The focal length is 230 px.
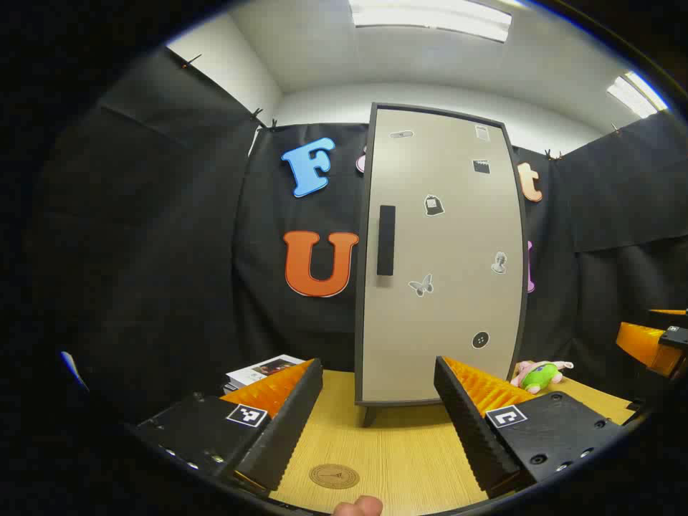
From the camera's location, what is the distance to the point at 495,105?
97.2 centimetres

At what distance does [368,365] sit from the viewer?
1.324 ft

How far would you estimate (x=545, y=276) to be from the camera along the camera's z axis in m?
0.744

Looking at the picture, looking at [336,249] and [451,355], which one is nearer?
[451,355]

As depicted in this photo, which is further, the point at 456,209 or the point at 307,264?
the point at 307,264

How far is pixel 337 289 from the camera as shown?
84.9 centimetres

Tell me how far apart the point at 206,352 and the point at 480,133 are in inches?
48.03

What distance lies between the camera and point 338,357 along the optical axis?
81.6cm

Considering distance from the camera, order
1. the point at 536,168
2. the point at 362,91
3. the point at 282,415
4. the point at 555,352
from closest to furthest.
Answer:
1. the point at 282,415
2. the point at 555,352
3. the point at 536,168
4. the point at 362,91

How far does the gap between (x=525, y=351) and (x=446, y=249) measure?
0.855 metres

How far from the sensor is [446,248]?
40.0cm

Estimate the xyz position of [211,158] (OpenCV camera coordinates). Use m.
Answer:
(-0.582, -0.464, 0.761)

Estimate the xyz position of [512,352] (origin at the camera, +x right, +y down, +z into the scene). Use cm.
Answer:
(34.9, 23.7, 35.4)

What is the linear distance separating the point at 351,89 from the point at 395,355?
178.5 cm

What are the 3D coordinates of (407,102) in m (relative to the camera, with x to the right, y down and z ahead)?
(0.352, -1.166, 1.133)

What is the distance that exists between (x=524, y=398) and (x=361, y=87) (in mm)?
1876

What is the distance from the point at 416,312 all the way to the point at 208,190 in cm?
90.0

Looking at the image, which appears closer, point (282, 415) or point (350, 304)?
point (282, 415)

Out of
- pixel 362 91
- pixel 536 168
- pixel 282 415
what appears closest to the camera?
pixel 282 415

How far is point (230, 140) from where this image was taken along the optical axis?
2.725 feet

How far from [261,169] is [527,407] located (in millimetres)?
1188

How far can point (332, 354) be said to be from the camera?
2.690 ft

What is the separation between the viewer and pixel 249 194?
95.9cm
